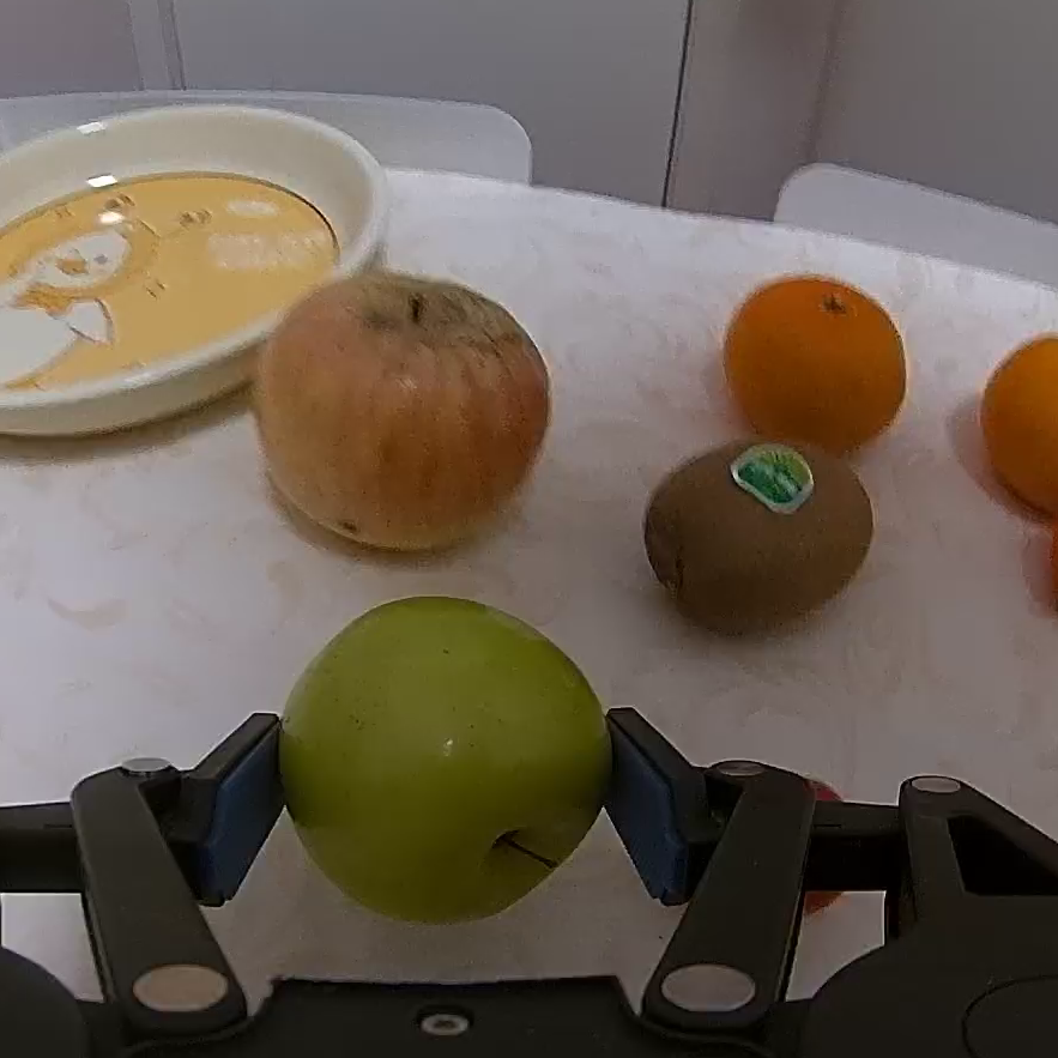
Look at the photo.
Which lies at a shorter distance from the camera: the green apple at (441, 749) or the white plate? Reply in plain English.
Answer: Between the green apple at (441, 749) and the white plate, the lens is nearest to the green apple.
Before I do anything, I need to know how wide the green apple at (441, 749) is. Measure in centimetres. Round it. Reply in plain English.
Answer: The span of the green apple at (441, 749) from edge to edge is 5cm.
